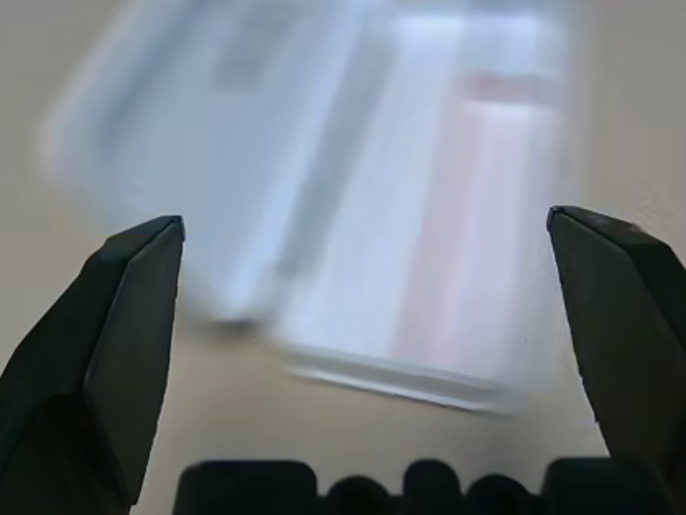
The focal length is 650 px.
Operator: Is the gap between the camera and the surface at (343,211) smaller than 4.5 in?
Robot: no
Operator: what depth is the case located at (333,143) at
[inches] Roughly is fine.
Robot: 11
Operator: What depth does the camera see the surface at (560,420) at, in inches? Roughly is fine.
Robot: 8
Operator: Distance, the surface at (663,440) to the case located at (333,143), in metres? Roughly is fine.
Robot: 0.21
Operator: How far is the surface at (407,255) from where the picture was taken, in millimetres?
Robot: 238
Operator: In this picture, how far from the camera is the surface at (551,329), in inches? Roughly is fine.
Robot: 8
